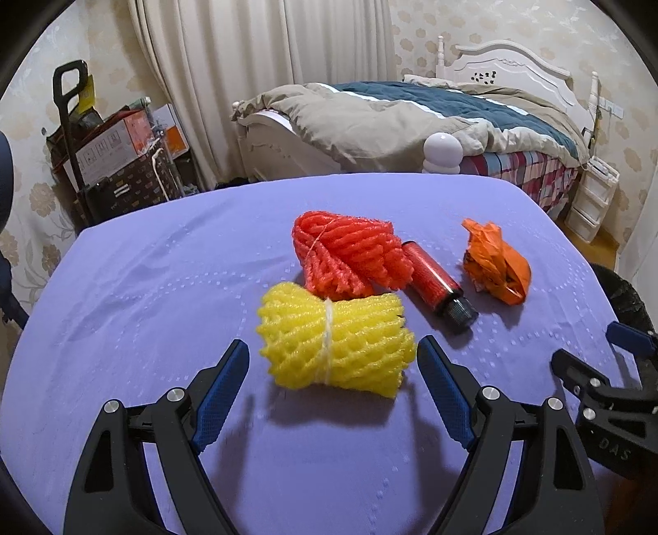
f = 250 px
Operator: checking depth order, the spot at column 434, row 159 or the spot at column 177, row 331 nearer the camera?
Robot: spot at column 177, row 331
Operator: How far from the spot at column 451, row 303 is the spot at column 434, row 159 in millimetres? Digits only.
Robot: 254
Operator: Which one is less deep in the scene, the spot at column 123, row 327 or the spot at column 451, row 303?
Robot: spot at column 451, row 303
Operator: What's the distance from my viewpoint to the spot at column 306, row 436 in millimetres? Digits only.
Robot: 108
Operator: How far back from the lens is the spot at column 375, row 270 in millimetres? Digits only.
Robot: 138
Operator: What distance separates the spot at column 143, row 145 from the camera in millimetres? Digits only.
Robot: 759
